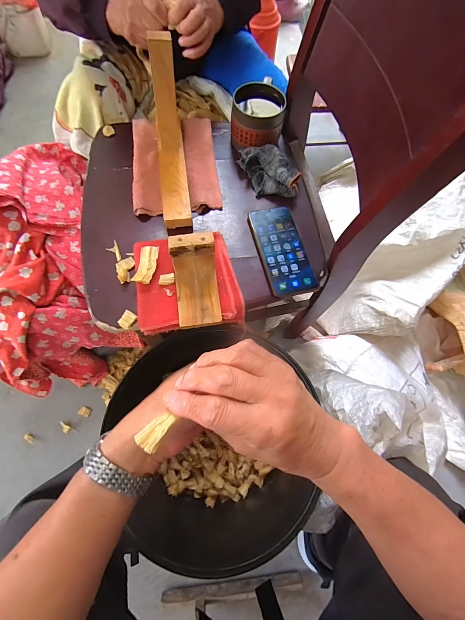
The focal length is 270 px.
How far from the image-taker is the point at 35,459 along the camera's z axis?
69.8 centimetres

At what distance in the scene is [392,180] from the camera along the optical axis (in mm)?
299

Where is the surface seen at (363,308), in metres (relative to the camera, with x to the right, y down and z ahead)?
(0.347, -0.004, 0.723)

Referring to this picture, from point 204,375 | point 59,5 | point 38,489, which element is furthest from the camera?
point 59,5

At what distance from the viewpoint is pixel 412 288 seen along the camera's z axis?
0.71m

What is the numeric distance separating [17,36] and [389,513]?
210.1cm

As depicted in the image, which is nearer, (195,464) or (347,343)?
(195,464)

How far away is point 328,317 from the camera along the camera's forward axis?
2.723 feet

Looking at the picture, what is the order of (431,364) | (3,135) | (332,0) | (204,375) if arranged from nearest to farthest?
1. (204,375)
2. (332,0)
3. (431,364)
4. (3,135)

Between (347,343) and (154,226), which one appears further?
(347,343)

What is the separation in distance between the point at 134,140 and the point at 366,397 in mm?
591

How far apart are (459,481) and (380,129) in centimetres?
90.0

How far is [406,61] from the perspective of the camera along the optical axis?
0.30 m

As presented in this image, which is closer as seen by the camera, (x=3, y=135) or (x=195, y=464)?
(x=195, y=464)

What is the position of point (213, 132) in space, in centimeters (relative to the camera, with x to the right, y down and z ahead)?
(-3.8, -36.0, 55.3)

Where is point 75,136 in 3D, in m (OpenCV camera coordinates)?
(-0.362, -0.398, 0.627)

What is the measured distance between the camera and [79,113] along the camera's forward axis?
1.928 ft

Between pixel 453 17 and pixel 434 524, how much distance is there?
1.491ft

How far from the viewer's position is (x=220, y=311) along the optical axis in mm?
395

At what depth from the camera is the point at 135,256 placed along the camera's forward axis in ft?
1.42

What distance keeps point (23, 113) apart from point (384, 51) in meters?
1.53

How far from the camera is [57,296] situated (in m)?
0.58

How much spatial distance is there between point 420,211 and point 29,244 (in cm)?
91.1
